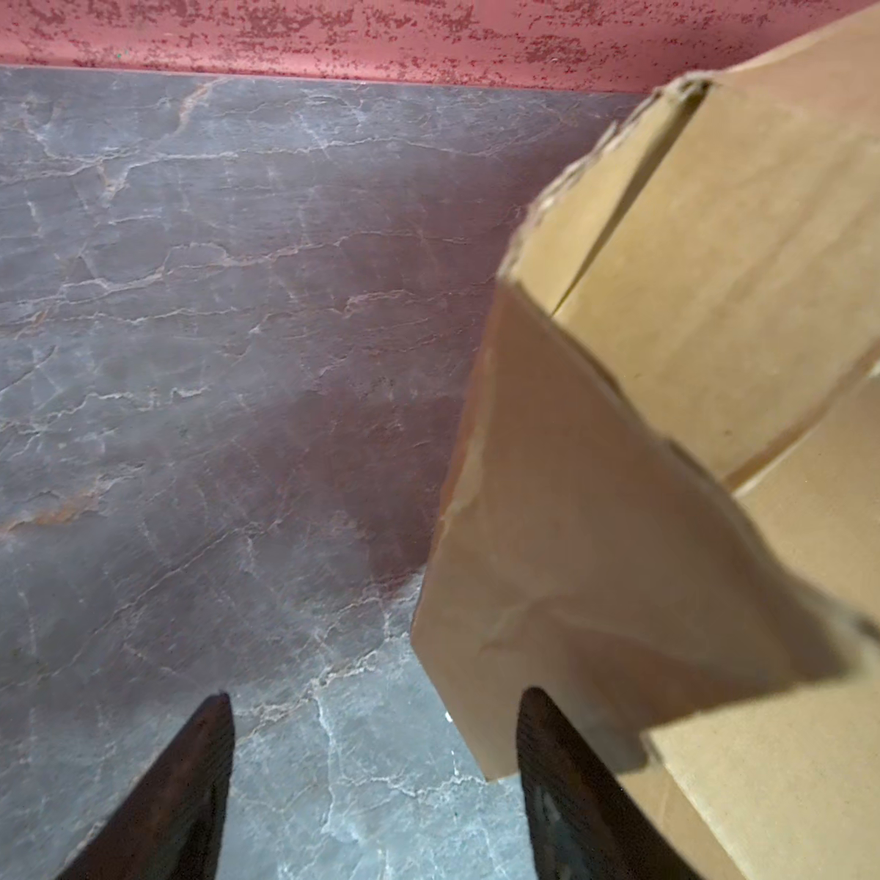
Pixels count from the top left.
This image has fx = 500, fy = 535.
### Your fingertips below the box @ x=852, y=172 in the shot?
Yes

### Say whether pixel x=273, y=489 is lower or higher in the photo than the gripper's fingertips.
Higher

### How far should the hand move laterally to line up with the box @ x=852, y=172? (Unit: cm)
Right 7.0 cm

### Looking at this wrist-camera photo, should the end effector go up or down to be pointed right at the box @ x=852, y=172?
Up

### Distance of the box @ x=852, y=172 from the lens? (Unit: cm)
7.3 cm

